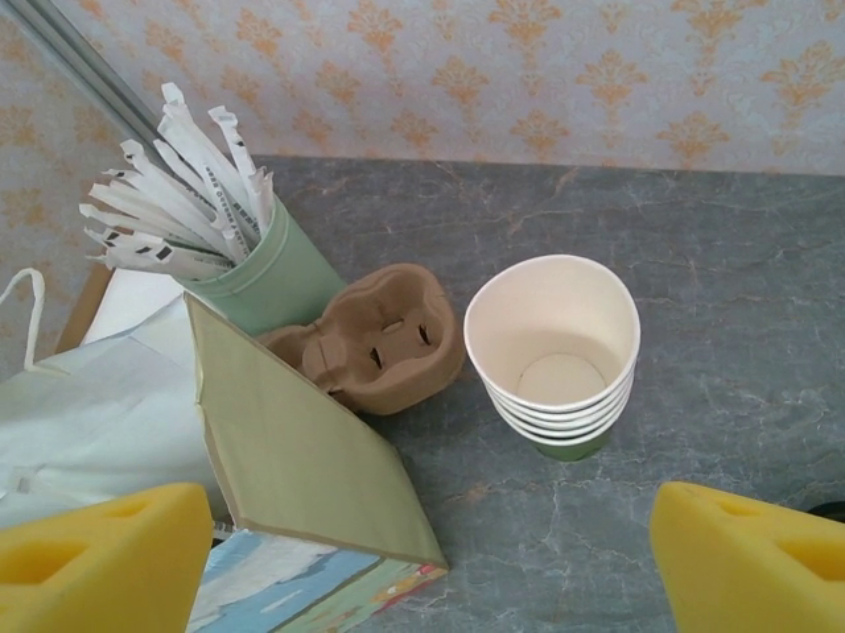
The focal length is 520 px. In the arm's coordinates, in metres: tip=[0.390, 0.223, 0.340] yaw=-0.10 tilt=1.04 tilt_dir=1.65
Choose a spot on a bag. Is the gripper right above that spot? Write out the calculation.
Bag: pixel (304, 449)
Spot straight below the gripper: (566, 596)
Gap right in the image ~ -0.103 m
Gap up in the image ~ 0.057 m
Image right, in the arm's axes = (cos(yaw), sin(yaw)) = (cos(-0.10), sin(-0.10)) = (0.995, -0.100)
Image up, in the arm's axes = (-sin(yaw), cos(yaw)) = (0.100, 0.995)
Move = gap right * image right + gap up * image up = -0.103 * (0.995, -0.100) + 0.057 * (0.100, 0.995) = (-0.097, 0.067) m
Target = tip + move = (0.390, 0.223) + (-0.097, 0.067) = (0.293, 0.290) m
Length of the move = sqrt((-0.097)**2 + 0.067**2) = 0.118 m
Lined up (within 0.02 m)? 0.118 >= 0.02, so no
